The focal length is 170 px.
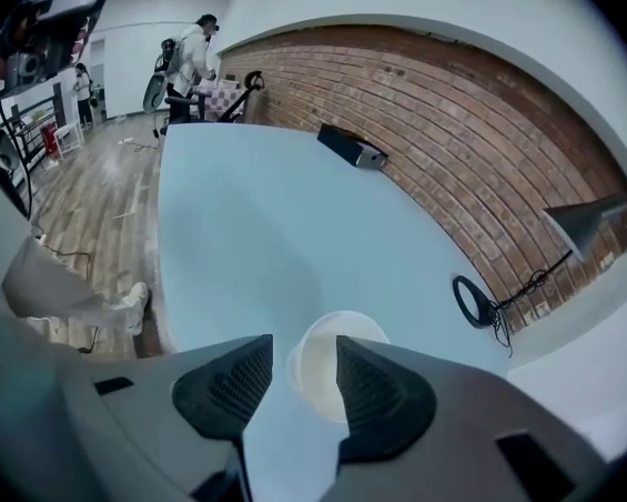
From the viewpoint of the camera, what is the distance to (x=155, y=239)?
84.8cm

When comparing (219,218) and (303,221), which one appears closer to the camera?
(219,218)

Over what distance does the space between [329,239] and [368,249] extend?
8.4 cm

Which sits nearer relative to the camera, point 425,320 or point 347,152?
point 425,320

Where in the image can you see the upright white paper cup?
(330, 329)

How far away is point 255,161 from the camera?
0.375 metres

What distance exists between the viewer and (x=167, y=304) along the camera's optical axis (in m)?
0.137

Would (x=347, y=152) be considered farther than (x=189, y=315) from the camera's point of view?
Yes

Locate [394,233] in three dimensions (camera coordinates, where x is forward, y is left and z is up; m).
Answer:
(0.387, -0.197, 0.042)

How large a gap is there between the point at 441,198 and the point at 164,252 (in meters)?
0.810

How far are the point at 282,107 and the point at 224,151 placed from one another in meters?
1.181

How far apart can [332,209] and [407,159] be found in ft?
1.735

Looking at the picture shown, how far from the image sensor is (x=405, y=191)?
0.658 m

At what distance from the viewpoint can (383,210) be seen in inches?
17.59

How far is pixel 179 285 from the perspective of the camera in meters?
0.154

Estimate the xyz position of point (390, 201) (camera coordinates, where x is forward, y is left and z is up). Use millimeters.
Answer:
(510, -248, 160)

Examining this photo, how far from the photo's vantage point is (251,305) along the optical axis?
0.175 m

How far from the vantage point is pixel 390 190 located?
23.04 inches
